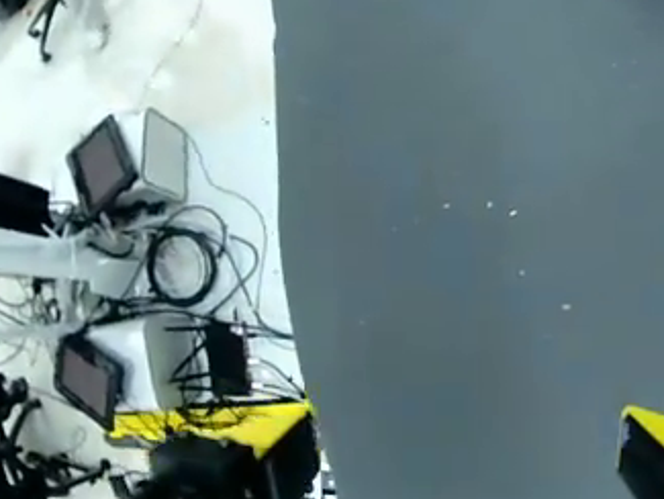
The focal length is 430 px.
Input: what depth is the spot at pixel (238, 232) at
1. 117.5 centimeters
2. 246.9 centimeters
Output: 1.
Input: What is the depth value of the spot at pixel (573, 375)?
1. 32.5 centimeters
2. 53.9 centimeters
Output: 1.
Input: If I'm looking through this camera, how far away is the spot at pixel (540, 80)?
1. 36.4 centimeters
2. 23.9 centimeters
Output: 1.
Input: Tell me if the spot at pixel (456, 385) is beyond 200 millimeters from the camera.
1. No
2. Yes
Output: 2.
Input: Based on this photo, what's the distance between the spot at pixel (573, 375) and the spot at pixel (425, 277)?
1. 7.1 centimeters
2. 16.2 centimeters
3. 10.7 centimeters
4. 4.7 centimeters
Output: 2.
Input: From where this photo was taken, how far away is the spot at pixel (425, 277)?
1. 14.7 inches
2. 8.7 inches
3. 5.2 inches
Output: 1.
